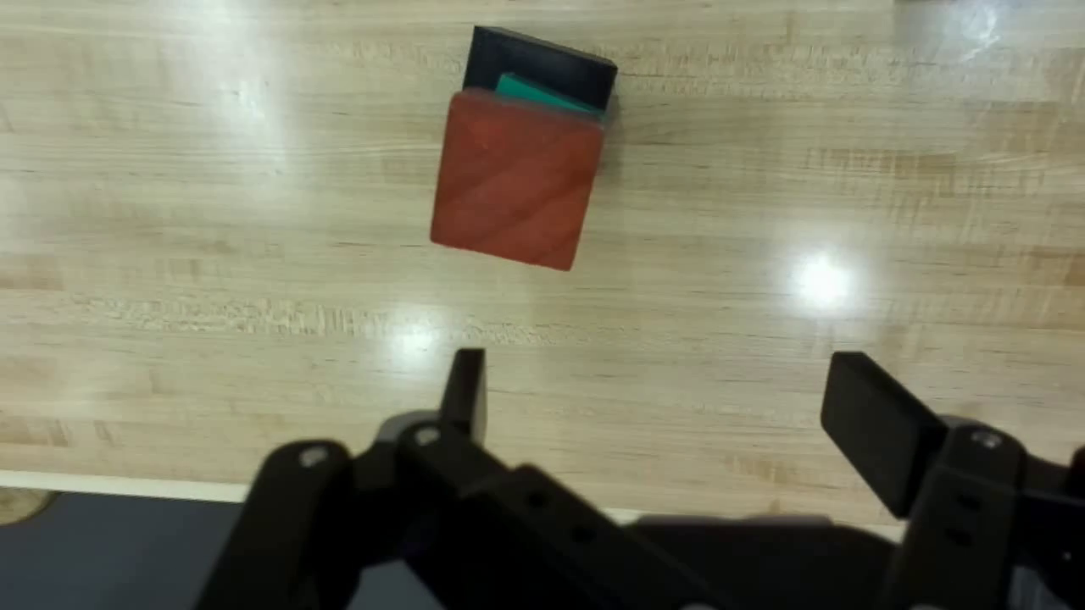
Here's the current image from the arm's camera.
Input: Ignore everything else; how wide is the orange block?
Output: Approx. 49 mm.
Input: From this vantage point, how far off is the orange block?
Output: Approx. 196 mm.
